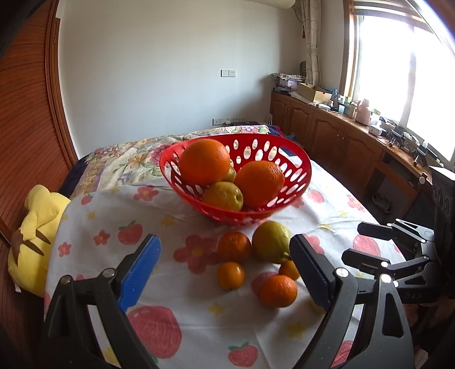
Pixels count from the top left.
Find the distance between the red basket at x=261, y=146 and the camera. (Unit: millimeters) The red basket at x=261, y=146 sits about 361 mm away.
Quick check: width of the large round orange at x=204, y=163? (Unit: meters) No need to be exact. Close to 0.08 m.
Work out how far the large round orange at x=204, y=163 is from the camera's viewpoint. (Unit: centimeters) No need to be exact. 26 cm from the camera.
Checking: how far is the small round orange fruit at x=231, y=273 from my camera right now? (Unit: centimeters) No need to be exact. Somewhere near 19 cm.
